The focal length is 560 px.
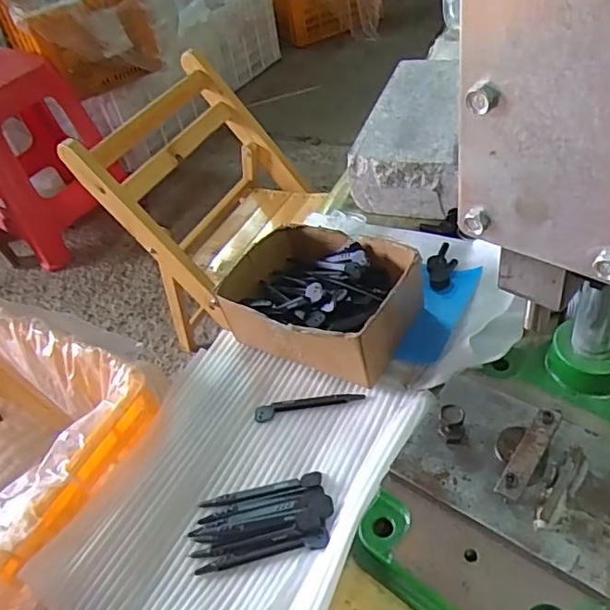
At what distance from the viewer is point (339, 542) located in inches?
15.49

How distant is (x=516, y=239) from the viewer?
235 millimetres

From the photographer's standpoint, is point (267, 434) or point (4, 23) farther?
point (4, 23)

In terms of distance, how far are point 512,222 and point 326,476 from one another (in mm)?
282

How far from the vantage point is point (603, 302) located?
0.380 m

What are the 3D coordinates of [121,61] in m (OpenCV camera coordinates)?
(-0.517, -0.689, 1.599)

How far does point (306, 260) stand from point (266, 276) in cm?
4.6

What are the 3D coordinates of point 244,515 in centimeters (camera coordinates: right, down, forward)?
(-4.5, 15.9, 42.6)

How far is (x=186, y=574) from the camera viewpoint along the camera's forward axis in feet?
1.349

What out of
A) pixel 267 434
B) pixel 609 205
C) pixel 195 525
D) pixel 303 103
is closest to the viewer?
pixel 609 205

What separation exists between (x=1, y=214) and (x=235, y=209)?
0.789 metres

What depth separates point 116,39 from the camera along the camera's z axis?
1.522 m

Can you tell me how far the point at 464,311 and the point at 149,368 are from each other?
295 mm

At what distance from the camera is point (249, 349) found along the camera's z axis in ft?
1.828

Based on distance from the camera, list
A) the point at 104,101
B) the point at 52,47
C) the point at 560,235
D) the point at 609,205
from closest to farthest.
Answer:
the point at 609,205 < the point at 560,235 < the point at 52,47 < the point at 104,101

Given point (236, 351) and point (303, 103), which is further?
point (303, 103)

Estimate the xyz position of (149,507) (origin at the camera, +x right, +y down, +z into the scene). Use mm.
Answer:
(-123, 161, 451)

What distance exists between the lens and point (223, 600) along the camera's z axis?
391mm

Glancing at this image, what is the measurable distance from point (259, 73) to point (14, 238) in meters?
1.182

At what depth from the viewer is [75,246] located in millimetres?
1650

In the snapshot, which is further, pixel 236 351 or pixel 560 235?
pixel 236 351

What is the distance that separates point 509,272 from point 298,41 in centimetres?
241.0

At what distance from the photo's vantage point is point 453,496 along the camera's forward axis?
1.206 ft
